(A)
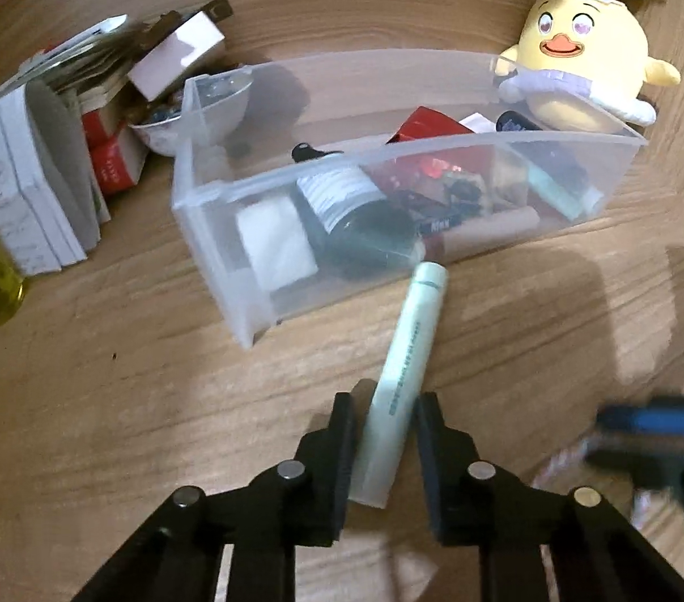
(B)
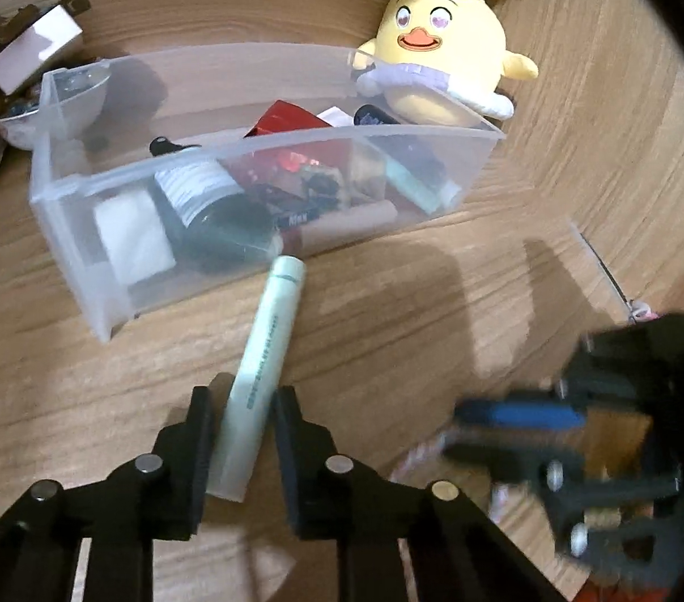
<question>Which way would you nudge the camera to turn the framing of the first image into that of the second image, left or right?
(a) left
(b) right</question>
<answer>(b)</answer>
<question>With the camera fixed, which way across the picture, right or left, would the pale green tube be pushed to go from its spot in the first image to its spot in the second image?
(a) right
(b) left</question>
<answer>(b)</answer>
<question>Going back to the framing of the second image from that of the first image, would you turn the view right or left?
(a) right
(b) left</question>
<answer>(a)</answer>
